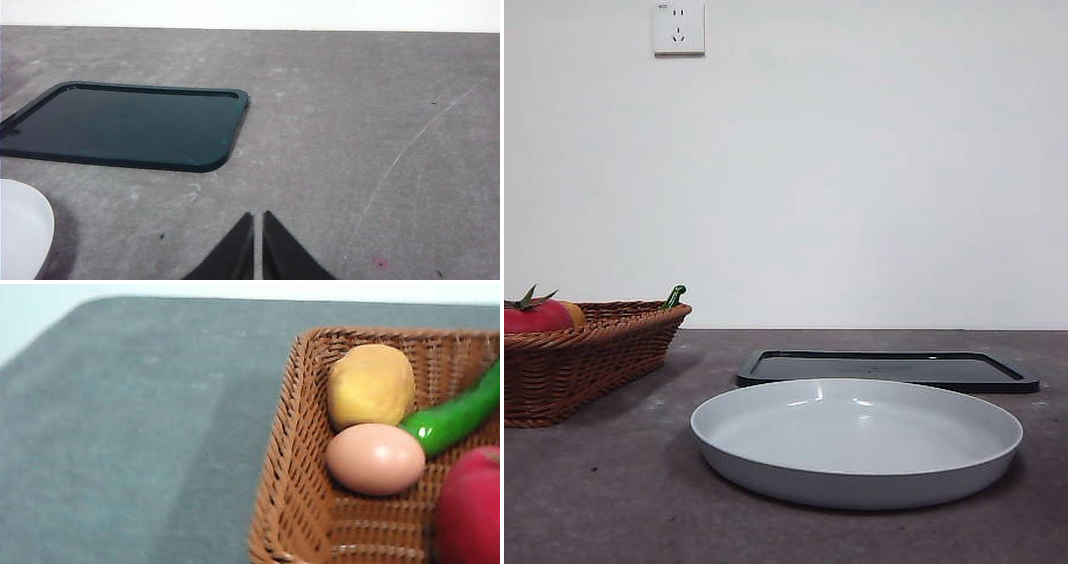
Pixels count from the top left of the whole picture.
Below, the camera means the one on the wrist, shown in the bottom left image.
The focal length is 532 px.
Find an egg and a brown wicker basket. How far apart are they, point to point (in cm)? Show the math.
Egg: at (374, 459), depth ≈ 30.9 cm
Brown wicker basket: at (316, 525), depth ≈ 28.6 cm
Difference in the image plane ≈ 5.0 cm
Depth difference = 30.9 − 28.6 = 2.3 cm
Distance = √(difference in the image plane² + depth difference²) = √(5.0² + 2.3²) = 5.5 cm
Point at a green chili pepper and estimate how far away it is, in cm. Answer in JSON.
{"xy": [474, 398], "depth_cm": 38.1}
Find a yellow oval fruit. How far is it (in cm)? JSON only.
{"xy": [370, 386], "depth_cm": 34.8}
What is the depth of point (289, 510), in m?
0.249
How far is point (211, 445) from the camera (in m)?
0.397
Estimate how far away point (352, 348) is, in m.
0.388
